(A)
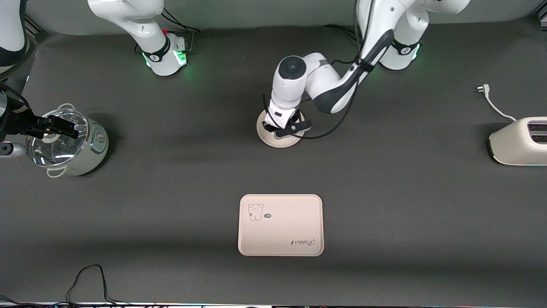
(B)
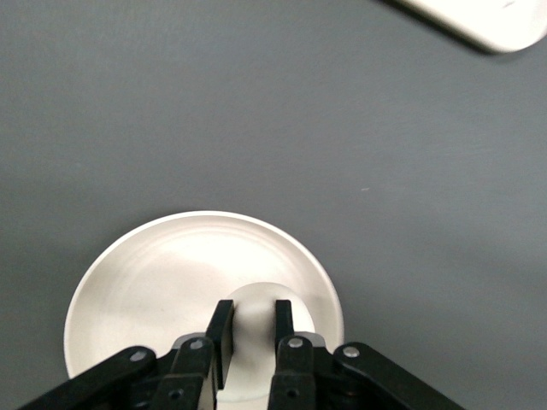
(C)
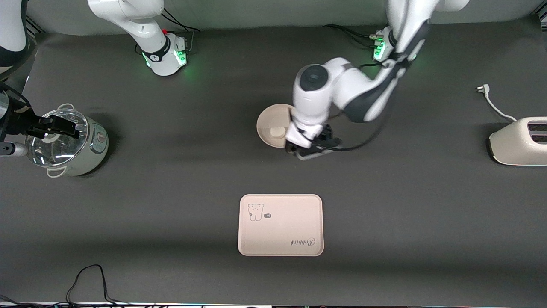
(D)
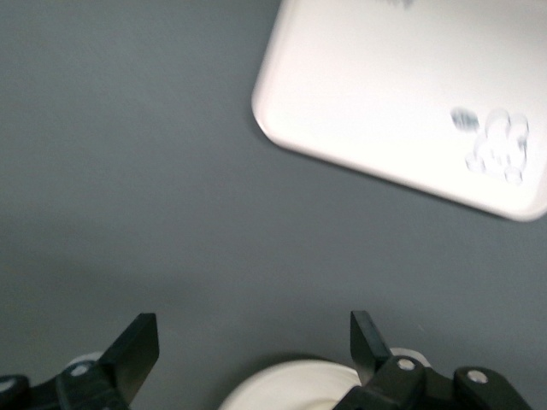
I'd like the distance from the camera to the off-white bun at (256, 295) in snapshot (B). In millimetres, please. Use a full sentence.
The range from the camera to the off-white bun at (256, 295) in snapshot (B) is 164mm.
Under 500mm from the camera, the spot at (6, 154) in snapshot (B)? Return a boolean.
True
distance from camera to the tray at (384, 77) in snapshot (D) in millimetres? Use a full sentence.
The tray at (384, 77) in snapshot (D) appears at a camera distance of 320mm.
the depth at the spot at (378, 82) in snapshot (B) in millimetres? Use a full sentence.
From the lens, the spot at (378, 82) in snapshot (B) is about 253mm away.
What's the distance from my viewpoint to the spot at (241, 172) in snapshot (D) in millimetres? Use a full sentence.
The spot at (241, 172) in snapshot (D) has a depth from the camera of 328mm.
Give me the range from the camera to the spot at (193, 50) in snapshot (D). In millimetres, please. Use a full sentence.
The spot at (193, 50) in snapshot (D) sits 322mm from the camera.
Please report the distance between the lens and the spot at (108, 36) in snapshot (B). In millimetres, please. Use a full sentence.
The spot at (108, 36) in snapshot (B) lies at roughly 226mm from the camera.
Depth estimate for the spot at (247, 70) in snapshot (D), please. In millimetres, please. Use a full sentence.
In camera coordinates, the spot at (247, 70) in snapshot (D) has a depth of 323mm.
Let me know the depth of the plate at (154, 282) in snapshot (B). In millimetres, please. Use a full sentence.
The plate at (154, 282) in snapshot (B) is at a depth of 244mm.
